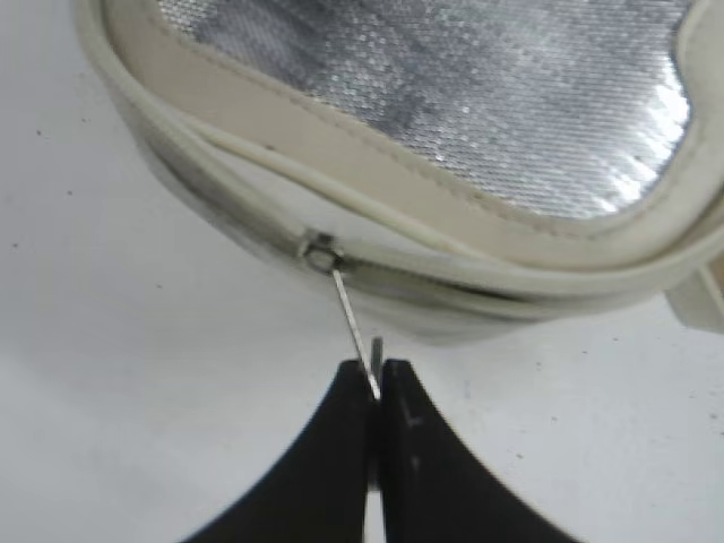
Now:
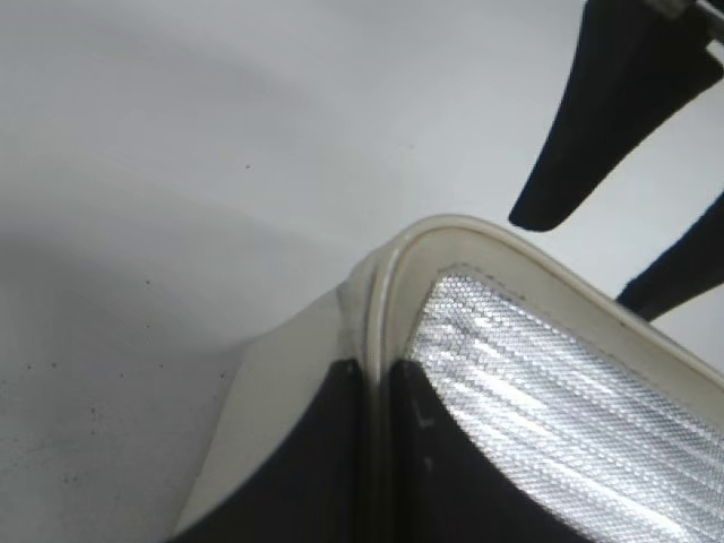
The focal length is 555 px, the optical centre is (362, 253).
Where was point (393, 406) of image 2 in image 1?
on the gripper
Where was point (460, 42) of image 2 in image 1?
out of view
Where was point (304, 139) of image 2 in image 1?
out of view
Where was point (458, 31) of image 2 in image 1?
out of view
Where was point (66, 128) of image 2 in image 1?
out of view
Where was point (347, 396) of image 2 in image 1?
on the gripper
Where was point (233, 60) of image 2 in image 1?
out of view
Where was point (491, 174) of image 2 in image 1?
out of view
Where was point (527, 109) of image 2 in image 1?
out of view
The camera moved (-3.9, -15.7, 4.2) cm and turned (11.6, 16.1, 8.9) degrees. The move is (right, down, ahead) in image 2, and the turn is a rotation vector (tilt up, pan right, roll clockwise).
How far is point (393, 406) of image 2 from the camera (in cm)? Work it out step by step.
Same point in image 1: it moves with the camera, so can't triangulate
Depth: about 10.1 cm
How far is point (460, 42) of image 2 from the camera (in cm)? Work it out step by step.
Same point in image 1: out of view, so can't triangulate
Depth: about 38.0 cm
